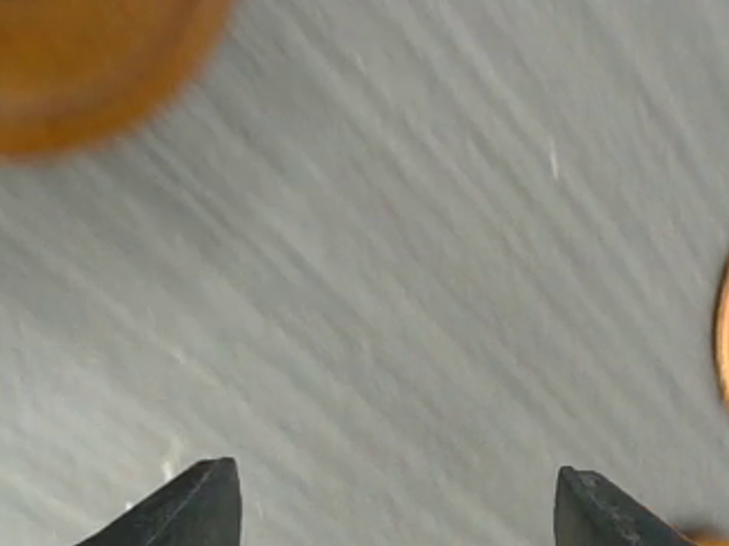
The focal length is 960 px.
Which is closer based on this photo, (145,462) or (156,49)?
(156,49)

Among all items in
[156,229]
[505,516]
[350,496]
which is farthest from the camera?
[505,516]

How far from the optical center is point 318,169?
26.1 cm

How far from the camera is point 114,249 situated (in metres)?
0.238

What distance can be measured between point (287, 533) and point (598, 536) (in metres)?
0.186

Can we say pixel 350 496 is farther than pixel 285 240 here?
Yes

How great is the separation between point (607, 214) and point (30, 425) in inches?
7.45

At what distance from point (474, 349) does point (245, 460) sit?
0.080 metres

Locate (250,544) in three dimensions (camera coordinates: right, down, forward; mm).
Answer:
(-33, 79, 272)

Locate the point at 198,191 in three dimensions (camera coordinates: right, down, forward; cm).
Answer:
(-4.1, -2.0, 24.6)

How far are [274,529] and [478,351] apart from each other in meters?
0.083

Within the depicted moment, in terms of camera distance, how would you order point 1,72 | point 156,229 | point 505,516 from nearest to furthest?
point 1,72
point 156,229
point 505,516

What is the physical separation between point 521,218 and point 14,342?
0.151 m

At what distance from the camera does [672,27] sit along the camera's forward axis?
31.3cm

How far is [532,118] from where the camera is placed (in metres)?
0.293

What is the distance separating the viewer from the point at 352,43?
25.9cm

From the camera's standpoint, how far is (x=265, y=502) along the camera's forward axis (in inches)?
10.72

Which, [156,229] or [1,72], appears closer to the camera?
[1,72]

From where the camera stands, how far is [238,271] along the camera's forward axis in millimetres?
255

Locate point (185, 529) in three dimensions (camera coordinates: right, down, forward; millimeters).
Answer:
(-21, 30, 110)

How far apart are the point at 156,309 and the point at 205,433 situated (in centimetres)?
3.8

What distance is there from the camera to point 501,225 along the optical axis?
0.294 metres

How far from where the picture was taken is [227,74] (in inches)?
9.63
